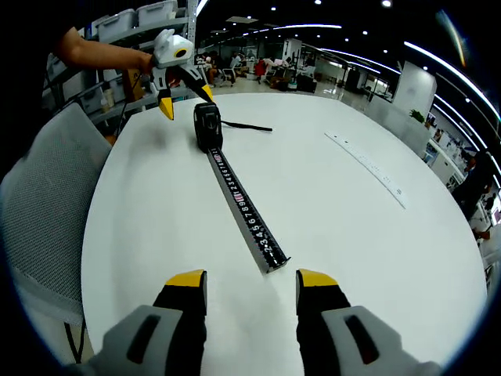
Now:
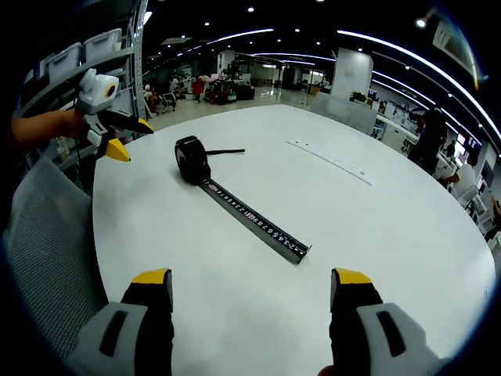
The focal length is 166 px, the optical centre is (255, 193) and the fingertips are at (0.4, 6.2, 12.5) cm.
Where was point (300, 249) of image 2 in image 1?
[276, 256]
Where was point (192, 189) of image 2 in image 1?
[199, 156]
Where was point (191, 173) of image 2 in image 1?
[201, 138]
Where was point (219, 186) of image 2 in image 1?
[224, 157]
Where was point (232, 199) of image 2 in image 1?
[230, 174]
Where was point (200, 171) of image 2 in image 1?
[213, 139]
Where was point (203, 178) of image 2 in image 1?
[214, 147]
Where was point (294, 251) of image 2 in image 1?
[267, 257]
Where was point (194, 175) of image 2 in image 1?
[204, 141]
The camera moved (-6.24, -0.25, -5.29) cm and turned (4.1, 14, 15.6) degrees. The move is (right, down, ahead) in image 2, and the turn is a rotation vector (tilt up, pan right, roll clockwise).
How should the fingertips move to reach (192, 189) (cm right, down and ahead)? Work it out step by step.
Same point in image 1: (199, 156)
Lens distortion: small
Corrected for the turn = (199, 156) rotated by (-4.1, -14, -15.6) degrees = (142, 188)
Parallax in x = 142 - 192 = -50 px
Pixels from centre = 142 - 255 = -113 px
Depth = (focal length × move right - pixels from centre × move ahead) / parallax = (166 × (-6.24) - (-113) × (-5.29)) / (-50) = (-1035.84 - 597.77) / (-50) = -1633.61 / (-50) = 32.7 cm
Right of the camera ≈ -12.9 cm
Down from the camera ≈ -0.8 cm
From the fingertips = (right, down, depth) - fingertips = (-12.9, -0.8, 32.7) - (0.4, 6.2, 12.5) = (-13.3, -7.0, 20.2) cm
Would closing now pinch that exact spot? no
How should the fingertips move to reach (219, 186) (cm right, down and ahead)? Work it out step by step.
Same point in image 1: (224, 157)
Lens distortion: small
Corrected for the turn = (224, 157) rotated by (-4.1, -14, -15.6) degrees = (172, 183)
Parallax in x = 172 - 219 = -47 px
Pixels from centre = 172 - 255 = -83 px
Depth = (focal length × move right - pixels from centre × move ahead) / parallax = (166 × (-6.24) - (-83) × (-5.29)) / (-47) = (-1035.84 - 439.07) / (-47) = -1474.91 / (-47) = 31.4 cm
Right of the camera ≈ -6.9 cm
Down from the camera ≈ -1.5 cm
From the fingertips = (right, down, depth) - fingertips = (-6.9, -1.5, 31.4) - (0.4, 6.2, 12.5) = (-7.3, -7.7, 18.9) cm
Would closing now pinch that exact spot? no
